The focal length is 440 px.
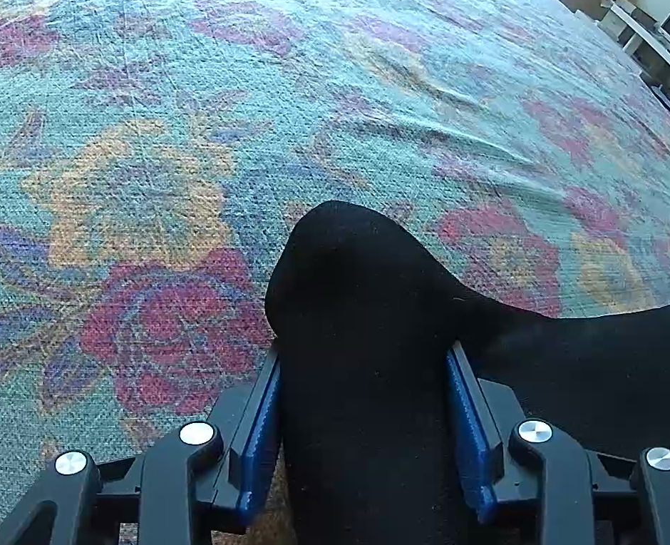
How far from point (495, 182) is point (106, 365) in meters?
0.206

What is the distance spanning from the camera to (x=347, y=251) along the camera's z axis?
0.329 feet

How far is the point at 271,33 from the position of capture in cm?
23.2

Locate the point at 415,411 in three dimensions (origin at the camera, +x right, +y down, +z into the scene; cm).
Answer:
(1.8, 3.1, 9.2)

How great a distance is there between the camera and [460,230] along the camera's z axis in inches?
7.52

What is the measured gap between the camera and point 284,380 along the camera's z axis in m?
0.093

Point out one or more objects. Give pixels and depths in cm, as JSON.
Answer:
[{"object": "floral bedspread", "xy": [115, 84], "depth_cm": 16.7}]

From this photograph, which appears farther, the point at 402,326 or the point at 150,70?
the point at 150,70

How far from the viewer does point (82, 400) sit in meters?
0.100

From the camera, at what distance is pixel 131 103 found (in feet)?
0.536

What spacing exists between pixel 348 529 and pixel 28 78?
0.213 metres

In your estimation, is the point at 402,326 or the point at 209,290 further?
the point at 209,290

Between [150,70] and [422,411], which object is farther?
[150,70]

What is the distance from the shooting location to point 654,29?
4.593 ft

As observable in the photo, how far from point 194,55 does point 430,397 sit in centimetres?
19.7

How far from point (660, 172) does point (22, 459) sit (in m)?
0.563

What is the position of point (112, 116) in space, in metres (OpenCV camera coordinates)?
(-0.094, -0.063, 0.156)

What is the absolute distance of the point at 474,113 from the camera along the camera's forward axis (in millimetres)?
264
